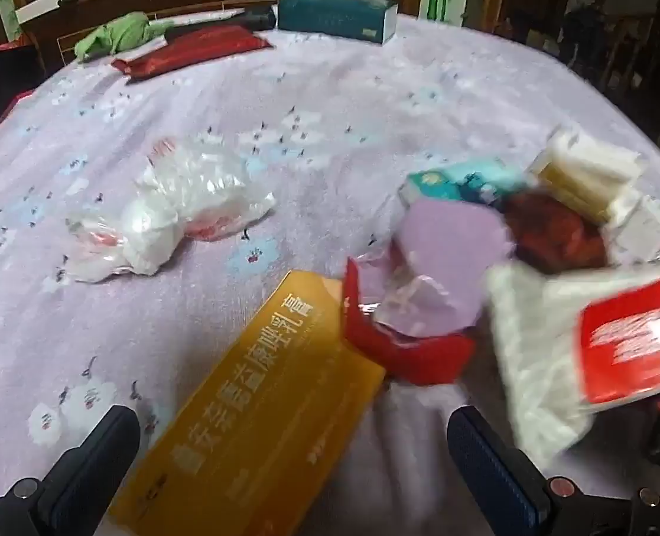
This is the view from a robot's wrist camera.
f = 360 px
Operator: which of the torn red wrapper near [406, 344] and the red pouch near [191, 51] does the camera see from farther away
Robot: The red pouch is farther.
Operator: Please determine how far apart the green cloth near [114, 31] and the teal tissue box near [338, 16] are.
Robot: Straight line: 30.7 cm.
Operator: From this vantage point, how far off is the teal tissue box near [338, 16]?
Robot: The depth is 38.8 cm.
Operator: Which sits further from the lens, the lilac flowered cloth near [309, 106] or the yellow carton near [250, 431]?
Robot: Farther: the lilac flowered cloth
